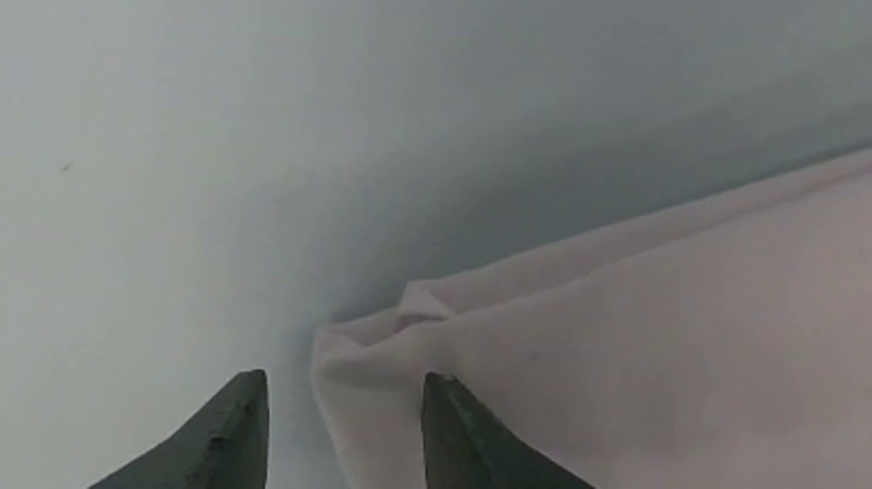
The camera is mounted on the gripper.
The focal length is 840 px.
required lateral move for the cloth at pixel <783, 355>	right
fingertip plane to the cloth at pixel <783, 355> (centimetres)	0.9
